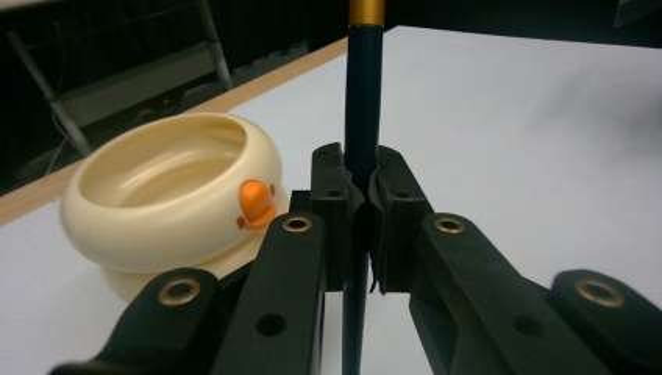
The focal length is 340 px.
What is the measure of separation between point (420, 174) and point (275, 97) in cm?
23.7

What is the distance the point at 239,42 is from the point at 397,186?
97.64 inches

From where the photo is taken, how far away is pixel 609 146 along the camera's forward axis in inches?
11.72

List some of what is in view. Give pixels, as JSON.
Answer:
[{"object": "dark pen", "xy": [363, 117]}]

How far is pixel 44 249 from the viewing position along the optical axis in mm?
261

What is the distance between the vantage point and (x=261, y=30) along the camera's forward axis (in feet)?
7.800

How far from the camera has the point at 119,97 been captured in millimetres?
1532

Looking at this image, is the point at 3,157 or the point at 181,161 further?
the point at 3,157

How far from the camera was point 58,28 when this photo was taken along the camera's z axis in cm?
132.1

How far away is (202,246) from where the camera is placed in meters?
0.140

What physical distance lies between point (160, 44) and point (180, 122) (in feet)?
5.774

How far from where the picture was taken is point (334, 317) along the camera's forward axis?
194 mm

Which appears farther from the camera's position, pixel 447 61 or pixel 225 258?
pixel 447 61

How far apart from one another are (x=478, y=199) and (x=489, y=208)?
12mm

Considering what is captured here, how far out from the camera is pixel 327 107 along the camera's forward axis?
0.407m

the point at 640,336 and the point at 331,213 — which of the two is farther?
the point at 331,213

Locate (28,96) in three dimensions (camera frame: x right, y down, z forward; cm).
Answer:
(-125.6, -38.1, 139.8)

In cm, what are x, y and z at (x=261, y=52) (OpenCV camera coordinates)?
(-50.3, -97.6, 243.9)
